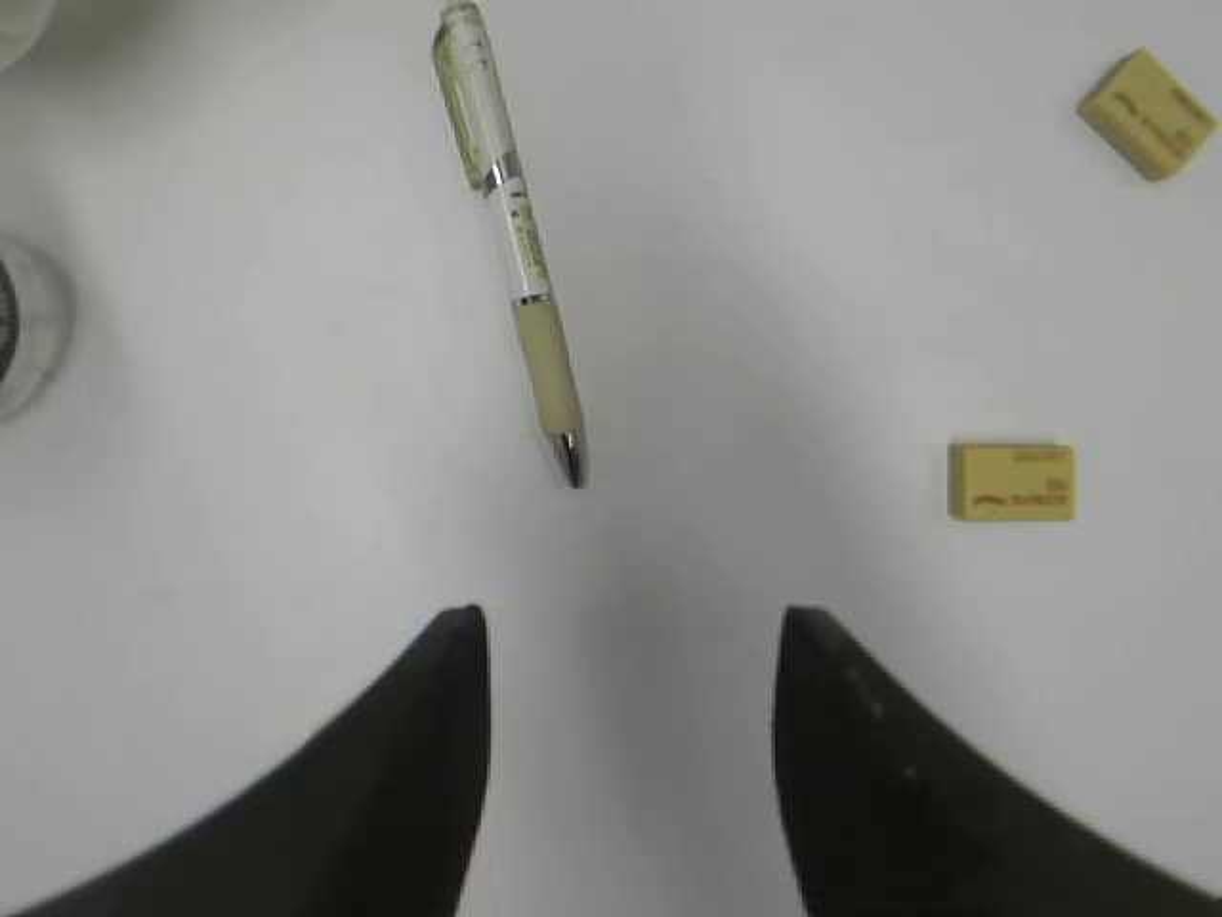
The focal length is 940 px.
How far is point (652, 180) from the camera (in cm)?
27.0
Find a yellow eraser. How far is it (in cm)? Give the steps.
Pixel: (1142, 113)
Endpoints: (1108, 78), (1191, 157)
Size in pixels = sqrt((1191 - 1108)^2 + (157 - 78)^2) = 115 px
True size: about 3.3 cm
Distance from the camera = focal length * true size / size in pixels = 940 * 3.3 / 115 = 27.0 cm
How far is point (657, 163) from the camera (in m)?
0.270
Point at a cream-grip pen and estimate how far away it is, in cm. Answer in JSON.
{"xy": [464, 62], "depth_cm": 25.8}
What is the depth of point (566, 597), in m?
0.271
